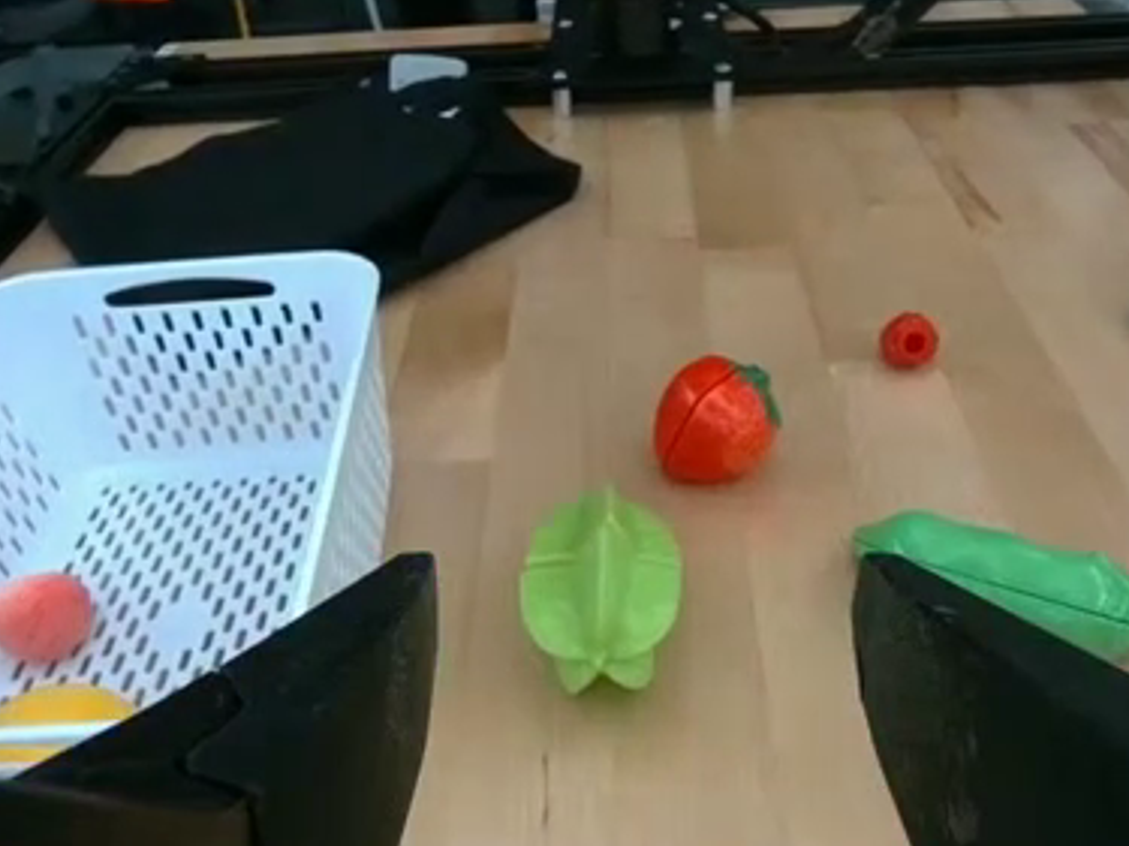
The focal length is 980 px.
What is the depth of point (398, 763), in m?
0.087
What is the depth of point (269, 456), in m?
0.388
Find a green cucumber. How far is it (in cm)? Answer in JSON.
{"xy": [1010, 576], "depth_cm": 29.2}
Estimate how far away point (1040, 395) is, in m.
0.398
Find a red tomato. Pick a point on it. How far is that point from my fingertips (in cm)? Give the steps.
Where the fingertips would meet: at (653, 598), depth ≈ 11.0 cm
Red tomato: at (715, 419), depth ≈ 34.7 cm
Forward = object depth − fingertip depth = 34.7 − 11.0 = 23.7 cm
Right of the fingertips ≈ 4.4 cm
Down from the fingertips ≈ -2.2 cm
Straight-line distance = √(forward² + right² + down²) = √(23.7² + 4.4² + (-2.2)²) = 24.2 cm
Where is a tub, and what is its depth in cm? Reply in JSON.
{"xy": [43, 504], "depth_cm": 36.1}
